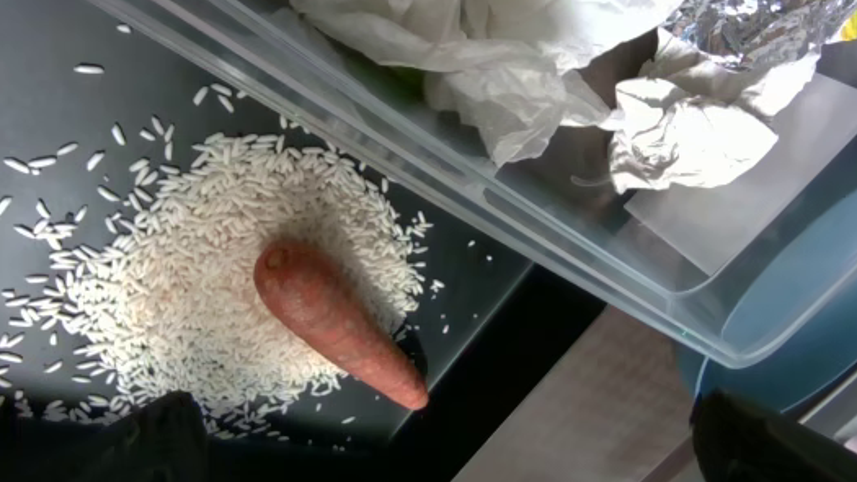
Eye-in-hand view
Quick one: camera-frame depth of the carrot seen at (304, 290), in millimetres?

Roughly 180 millimetres from the viewpoint.

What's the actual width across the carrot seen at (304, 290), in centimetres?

My estimate is 2.3 centimetres.

